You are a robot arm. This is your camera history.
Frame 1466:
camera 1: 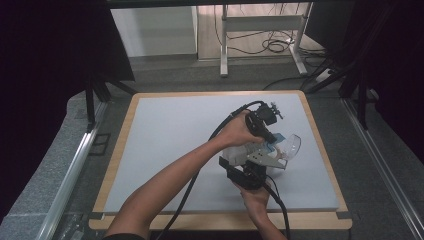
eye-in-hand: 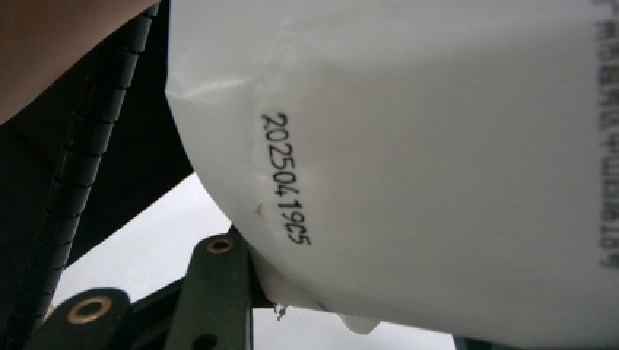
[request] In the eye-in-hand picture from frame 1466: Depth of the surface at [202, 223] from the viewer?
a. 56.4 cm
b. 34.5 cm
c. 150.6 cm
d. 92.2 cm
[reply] b.
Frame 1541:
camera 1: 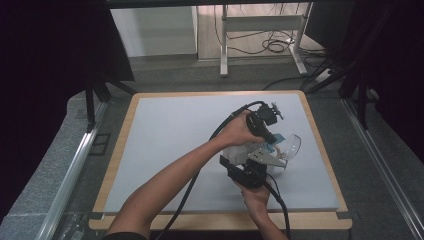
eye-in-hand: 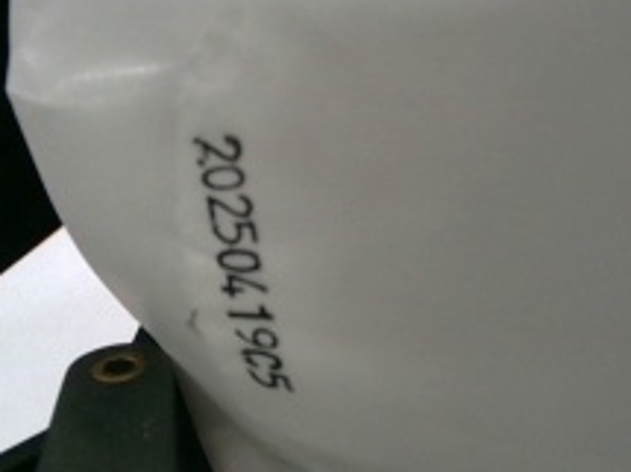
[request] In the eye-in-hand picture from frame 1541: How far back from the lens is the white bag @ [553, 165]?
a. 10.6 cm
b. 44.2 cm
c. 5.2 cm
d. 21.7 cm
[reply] c.
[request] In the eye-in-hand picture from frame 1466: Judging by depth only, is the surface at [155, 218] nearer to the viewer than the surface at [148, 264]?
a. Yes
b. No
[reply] b.
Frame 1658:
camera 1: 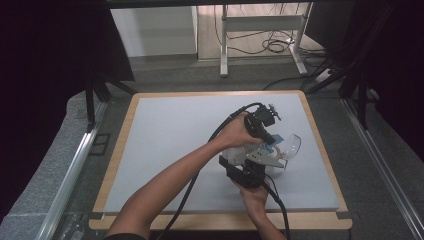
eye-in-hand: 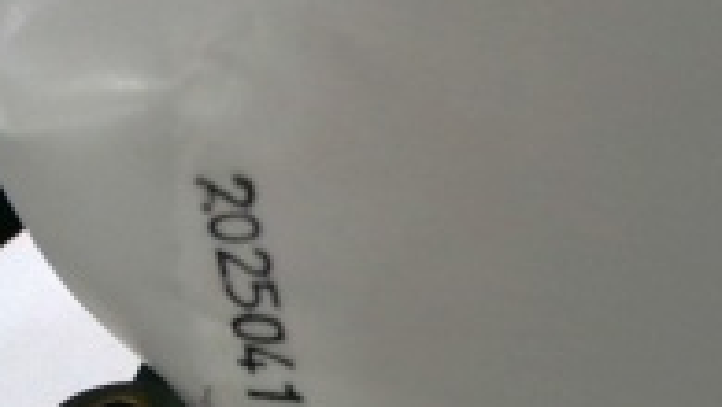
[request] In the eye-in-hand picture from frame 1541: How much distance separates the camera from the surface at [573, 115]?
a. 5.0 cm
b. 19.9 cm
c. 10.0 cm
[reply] a.
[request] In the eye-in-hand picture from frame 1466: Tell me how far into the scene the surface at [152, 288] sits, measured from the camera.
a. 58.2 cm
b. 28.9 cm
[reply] b.
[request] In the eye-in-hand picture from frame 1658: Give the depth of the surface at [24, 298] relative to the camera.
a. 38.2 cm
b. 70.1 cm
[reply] a.
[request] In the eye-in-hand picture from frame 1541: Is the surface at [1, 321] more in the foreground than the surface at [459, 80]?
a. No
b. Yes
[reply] a.
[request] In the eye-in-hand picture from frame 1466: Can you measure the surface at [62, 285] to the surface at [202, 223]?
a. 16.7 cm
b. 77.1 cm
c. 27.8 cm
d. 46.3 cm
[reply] a.
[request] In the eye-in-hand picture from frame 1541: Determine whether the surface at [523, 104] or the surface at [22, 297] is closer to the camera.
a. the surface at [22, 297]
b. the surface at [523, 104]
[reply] b.
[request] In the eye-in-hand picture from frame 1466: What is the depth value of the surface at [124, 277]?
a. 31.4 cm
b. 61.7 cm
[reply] a.
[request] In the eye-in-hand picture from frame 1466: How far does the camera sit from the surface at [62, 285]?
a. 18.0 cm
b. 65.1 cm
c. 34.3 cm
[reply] c.
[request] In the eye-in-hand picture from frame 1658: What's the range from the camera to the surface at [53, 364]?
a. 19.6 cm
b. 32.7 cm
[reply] b.
